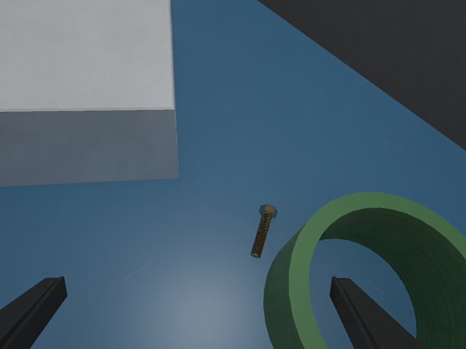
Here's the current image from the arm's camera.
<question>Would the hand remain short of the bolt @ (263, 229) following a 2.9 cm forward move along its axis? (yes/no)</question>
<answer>Yes.</answer>
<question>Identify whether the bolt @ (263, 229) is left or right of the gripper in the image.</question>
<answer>Right.</answer>
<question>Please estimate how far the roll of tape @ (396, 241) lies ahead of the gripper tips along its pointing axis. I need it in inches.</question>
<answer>1.5 in.</answer>
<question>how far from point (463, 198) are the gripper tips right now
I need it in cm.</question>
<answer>19.1 cm.</answer>
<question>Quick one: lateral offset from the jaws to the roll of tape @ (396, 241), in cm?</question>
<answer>Right 10.1 cm.</answer>
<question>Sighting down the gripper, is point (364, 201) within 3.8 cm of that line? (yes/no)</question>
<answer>No.</answer>
